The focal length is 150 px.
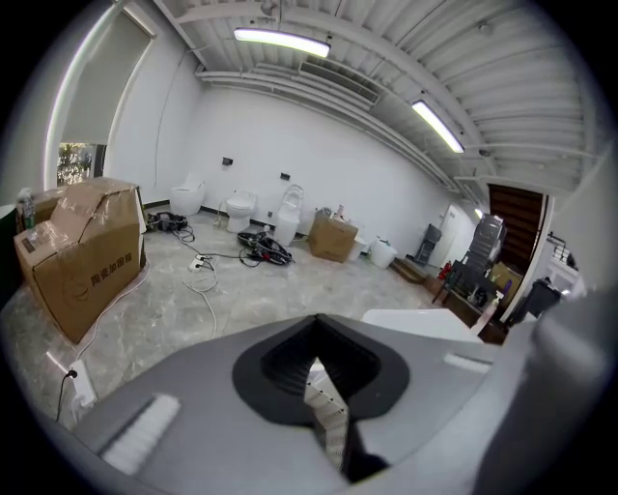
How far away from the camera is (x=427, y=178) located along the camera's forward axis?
2.887 meters

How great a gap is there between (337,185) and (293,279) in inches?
80.80

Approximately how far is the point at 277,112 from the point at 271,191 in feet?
4.871

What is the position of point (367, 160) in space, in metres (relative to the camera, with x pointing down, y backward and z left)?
(-1.709, -2.559, -1.077)

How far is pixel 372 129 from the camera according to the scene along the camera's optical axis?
87.71 inches

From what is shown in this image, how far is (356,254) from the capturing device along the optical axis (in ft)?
8.719

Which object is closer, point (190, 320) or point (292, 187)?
point (190, 320)

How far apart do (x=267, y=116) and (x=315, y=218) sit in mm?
2122

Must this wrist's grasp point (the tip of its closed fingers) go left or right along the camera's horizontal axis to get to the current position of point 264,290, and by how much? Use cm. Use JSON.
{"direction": "left", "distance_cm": 43.5}

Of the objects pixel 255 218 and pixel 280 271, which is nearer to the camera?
pixel 280 271

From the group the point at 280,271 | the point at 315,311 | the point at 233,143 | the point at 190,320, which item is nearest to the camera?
the point at 190,320

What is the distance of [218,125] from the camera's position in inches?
74.45

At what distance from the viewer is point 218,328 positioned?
70.4 centimetres

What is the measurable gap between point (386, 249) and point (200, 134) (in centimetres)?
433.8

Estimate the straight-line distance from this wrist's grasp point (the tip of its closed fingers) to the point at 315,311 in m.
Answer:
1.165

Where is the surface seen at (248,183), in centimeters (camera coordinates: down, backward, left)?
(-114.0, -240.8, 119.1)

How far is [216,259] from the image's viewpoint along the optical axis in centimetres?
129.4

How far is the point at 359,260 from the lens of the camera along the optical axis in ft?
9.591

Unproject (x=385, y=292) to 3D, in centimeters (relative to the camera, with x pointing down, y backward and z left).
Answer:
(69.6, -194.9, -106.2)

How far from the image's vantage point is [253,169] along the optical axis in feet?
7.660

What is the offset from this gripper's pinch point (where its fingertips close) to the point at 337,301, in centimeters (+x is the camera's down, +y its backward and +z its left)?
(51.4, -129.1, -23.4)

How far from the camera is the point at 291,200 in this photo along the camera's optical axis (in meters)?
2.433

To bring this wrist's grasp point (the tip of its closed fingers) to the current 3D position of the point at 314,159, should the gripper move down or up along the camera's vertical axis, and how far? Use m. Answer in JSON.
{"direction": "up", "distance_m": 1.638}

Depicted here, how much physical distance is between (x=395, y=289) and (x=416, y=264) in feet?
6.050

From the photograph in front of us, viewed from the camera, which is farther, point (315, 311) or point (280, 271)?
point (280, 271)

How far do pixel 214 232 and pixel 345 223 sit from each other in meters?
1.926

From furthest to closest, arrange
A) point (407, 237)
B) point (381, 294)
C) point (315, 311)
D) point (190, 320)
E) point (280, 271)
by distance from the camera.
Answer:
1. point (407, 237)
2. point (381, 294)
3. point (280, 271)
4. point (315, 311)
5. point (190, 320)
